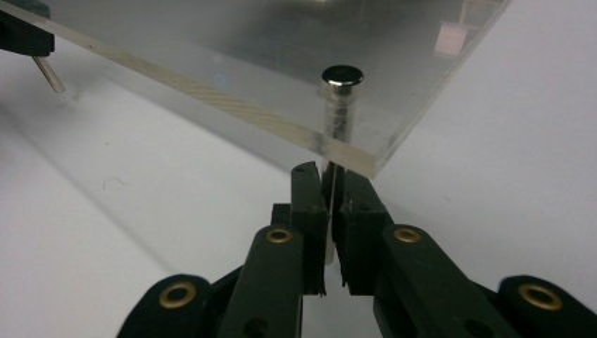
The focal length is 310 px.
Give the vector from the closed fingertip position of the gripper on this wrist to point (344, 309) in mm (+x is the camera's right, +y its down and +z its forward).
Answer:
(8, 43, -4)

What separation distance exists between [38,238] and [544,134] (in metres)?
0.243

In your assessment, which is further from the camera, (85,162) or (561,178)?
(85,162)

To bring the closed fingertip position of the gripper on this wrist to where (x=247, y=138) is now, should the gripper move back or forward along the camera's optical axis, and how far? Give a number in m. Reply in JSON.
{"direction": "forward", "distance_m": 0.053}

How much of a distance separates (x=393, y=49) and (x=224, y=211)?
12.7 centimetres

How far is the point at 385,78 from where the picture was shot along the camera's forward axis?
6.14 inches

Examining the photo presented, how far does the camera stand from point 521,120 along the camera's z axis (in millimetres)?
143

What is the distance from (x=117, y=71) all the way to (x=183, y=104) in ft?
0.269

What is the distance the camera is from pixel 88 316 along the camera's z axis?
0.122 metres

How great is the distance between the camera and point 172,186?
0.505 ft

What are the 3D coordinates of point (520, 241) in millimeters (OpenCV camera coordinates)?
(82, 27, 112)

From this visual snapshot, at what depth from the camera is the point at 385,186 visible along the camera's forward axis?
0.135 meters

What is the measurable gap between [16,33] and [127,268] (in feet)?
0.487

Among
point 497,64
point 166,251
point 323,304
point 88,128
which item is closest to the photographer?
point 323,304

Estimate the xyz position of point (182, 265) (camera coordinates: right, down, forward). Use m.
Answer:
(-0.048, 0.041, 0.128)

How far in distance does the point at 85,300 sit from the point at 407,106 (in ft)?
0.529

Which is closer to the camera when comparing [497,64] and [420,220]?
[420,220]

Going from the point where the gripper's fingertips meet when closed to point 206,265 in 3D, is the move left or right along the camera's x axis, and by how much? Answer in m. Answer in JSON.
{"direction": "left", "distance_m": 0.047}

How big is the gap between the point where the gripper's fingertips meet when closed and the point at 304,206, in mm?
39

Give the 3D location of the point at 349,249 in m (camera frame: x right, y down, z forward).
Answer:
(0.012, 0.019, 0.071)

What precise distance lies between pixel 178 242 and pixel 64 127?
0.133 meters

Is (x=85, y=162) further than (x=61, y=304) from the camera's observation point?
Yes

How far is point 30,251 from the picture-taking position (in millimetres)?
145

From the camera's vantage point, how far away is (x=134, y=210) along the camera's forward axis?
14.9cm

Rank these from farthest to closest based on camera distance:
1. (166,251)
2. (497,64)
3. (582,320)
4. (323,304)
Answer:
(497,64) → (166,251) → (323,304) → (582,320)

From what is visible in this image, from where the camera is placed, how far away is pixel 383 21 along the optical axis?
189 mm

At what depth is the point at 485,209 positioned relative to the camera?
0.121 meters
